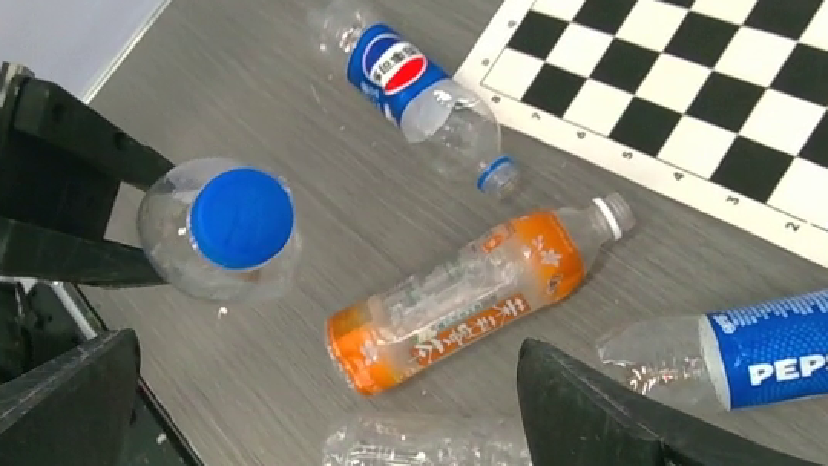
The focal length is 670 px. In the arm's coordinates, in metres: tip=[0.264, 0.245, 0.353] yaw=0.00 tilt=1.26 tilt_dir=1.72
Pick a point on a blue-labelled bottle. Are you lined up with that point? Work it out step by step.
Blue-labelled bottle: pixel (443, 117)
Spot straight below the gripper: (542, 455)
Gap right in the picture ≈ -0.038 m
Gap up in the picture ≈ 0.232 m
Picture right, in the arm's axes = (cos(yaw), sin(yaw)) = (cos(0.00), sin(0.00)) = (1.000, 0.000)
Picture up, in the arm's axes = (-sin(yaw), cos(yaw)) = (0.000, 1.000)
Move = gap right × picture right + gap up × picture up = -0.038 × (1.000, 0.000) + 0.232 × (0.000, 1.000) = (-0.038, 0.232) m
Goal = tip + move = (0.264, 0.245) + (-0.038, 0.232) = (0.226, 0.477) m
Length of the move = √((-0.038)² + 0.232²) = 0.235 m
Lined up (within 0.02 m)? 0.235 ≥ 0.02, so no
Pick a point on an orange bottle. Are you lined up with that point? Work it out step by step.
Orange bottle: pixel (520, 269)
Spot straight below the gripper: (542, 455)
Gap right in the picture ≈ 0.006 m, ignoring height (the point only appears left of the landing spot because of the viewpoint)
Gap up in the picture ≈ 0.108 m
Picture right, in the arm's axes = (cos(yaw), sin(yaw)) = (cos(0.00), sin(0.00)) = (1.000, 0.000)
Picture up, in the arm's axes = (-sin(yaw), cos(yaw)) = (0.000, 1.000)
Move = gap right × picture right + gap up × picture up = 0.006 × (1.000, 0.000) + 0.108 × (0.000, 1.000) = (0.006, 0.108) m
Goal = tip + move = (0.264, 0.245) + (0.006, 0.108) = (0.270, 0.353) m
Length of the move = √(0.006² + 0.108²) = 0.108 m
Lined up (within 0.02 m)? 0.108 ≥ 0.02, so no
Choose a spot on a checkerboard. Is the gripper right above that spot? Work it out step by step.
Checkerboard: pixel (732, 43)
Spot straight below the gripper: (542, 455)
Gap right in the picture ≈ 0.157 m
Gap up in the picture ≈ 0.270 m
Picture right, in the arm's axes = (cos(yaw), sin(yaw)) = (cos(0.00), sin(0.00)) = (1.000, 0.000)
Picture up, in the arm's axes = (-sin(yaw), cos(yaw)) = (0.000, 1.000)
Move = gap right × picture right + gap up × picture up = 0.157 × (1.000, 0.000) + 0.270 × (0.000, 1.000) = (0.157, 0.270) m
Goal = tip + move = (0.264, 0.245) + (0.157, 0.270) = (0.421, 0.515) m
Length of the move = √(0.157² + 0.270²) = 0.312 m
Lined up (within 0.02 m)? 0.312 ≥ 0.02, so no
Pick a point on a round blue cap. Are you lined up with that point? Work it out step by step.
Round blue cap: pixel (239, 215)
Spot straight below the gripper: (542, 455)
Gap right in the picture ≈ -0.038 m
Gap up in the picture ≈ 0.048 m
Picture right, in the arm's axes = (cos(yaw), sin(yaw)) = (cos(0.00), sin(0.00)) = (1.000, 0.000)
Picture up, in the arm's axes = (-sin(yaw), cos(yaw)) = (0.000, 1.000)
Move = gap right × picture right + gap up × picture up = -0.038 × (1.000, 0.000) + 0.048 × (0.000, 1.000) = (-0.038, 0.048) m
Goal = tip + move = (0.264, 0.245) + (-0.038, 0.048) = (0.226, 0.293) m
Length of the move = √((-0.038)² + 0.048²) = 0.061 m
Lined up (within 0.02 m)? 0.061 ≥ 0.02, so no
